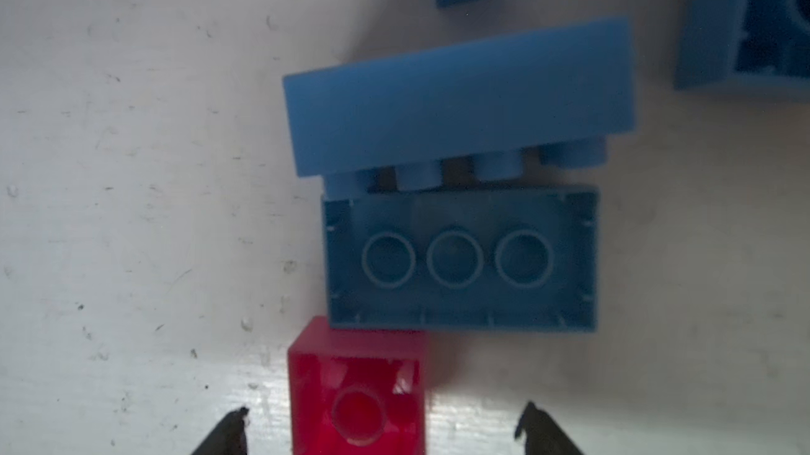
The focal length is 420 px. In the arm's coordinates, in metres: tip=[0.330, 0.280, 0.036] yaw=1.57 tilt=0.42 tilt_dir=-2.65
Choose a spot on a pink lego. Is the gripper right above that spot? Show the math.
Pink lego: pixel (357, 414)
Where the gripper would land: (385, 421)
Gap right in the picture ≈ -0.007 m
Gap up in the picture ≈ 0.001 m
Picture right, in the arm's axes = (cos(yaw), sin(yaw)) = (cos(1.57), sin(1.57)) = (0.001, 1.000)
Picture up, in the arm's axes = (-sin(yaw), cos(yaw)) = (-1.000, 0.001)
Move = gap right × picture right + gap up × picture up = -0.007 × (0.001, 1.000) + 0.001 × (-1.000, 0.001) = (-0.001, -0.007) m
New position = tip + move = (0.330, 0.280) + (-0.001, -0.007) = (0.329, 0.273) m
Distance to move = √((-0.001)² + (-0.007)²) = 0.007 m
Lined up (within 0.02 m)? 0.007 < 0.02, so yes
